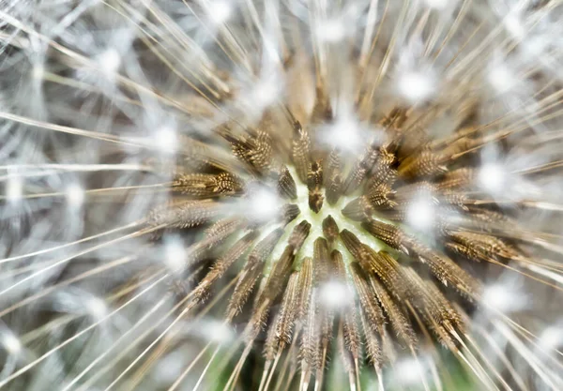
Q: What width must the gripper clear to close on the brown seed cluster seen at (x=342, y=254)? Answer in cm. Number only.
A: 1.3
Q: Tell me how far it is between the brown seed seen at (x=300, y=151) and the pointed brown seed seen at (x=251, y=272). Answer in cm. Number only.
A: 0.5
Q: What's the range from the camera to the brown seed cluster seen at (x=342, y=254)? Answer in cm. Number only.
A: 2.9
